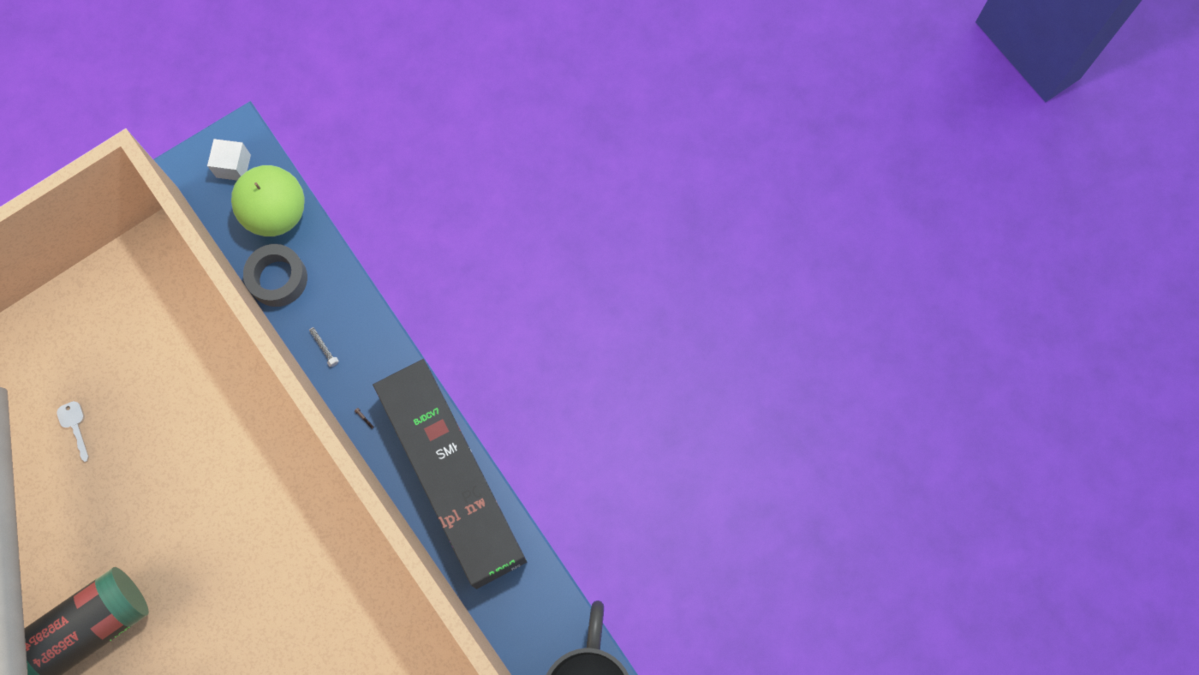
the box at (450, 474) z distance from camera ... 96.4 cm
the key at (74, 422) observed depth ... 101.5 cm
closest between pixel (414, 88) and the mug at (589, 660) ... the mug at (589, 660)
